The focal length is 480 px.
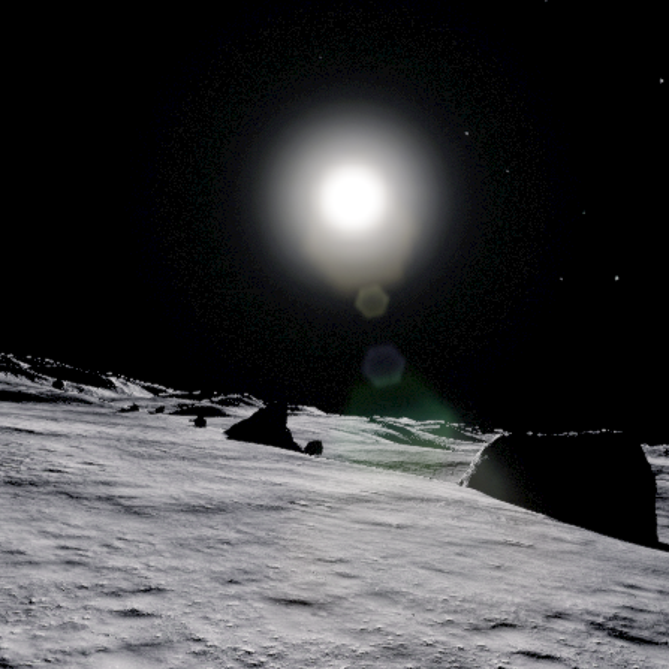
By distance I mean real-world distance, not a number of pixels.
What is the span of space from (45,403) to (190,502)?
7391cm

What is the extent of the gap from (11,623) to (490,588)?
809 centimetres

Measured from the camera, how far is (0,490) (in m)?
16.2

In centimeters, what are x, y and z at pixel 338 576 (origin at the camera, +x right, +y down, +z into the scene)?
(15, 493, 967)

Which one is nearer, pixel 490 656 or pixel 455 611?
pixel 490 656

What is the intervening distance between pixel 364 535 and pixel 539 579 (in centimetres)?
489

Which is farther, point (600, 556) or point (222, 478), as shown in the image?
point (222, 478)

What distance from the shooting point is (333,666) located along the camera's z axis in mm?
6002

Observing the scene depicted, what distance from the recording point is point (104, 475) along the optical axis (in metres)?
21.0

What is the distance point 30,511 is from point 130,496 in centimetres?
362

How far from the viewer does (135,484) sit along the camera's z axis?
1942cm

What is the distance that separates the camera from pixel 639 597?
9915 mm

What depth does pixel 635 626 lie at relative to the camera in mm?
8195

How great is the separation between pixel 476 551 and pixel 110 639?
953 cm

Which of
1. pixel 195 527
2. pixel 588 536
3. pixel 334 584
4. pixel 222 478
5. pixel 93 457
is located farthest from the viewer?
pixel 93 457

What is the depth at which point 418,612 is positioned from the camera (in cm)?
800

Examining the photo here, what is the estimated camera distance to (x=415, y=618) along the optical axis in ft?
25.3

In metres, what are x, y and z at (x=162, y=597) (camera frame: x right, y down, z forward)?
(-2.70, 4.27, 7.99)

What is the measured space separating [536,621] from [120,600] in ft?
22.3

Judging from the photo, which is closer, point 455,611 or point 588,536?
point 455,611

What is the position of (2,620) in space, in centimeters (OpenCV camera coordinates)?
(-434, 382, 680)

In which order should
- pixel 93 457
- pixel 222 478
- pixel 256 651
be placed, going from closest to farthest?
pixel 256 651 → pixel 222 478 → pixel 93 457

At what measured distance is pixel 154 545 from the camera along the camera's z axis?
438 inches
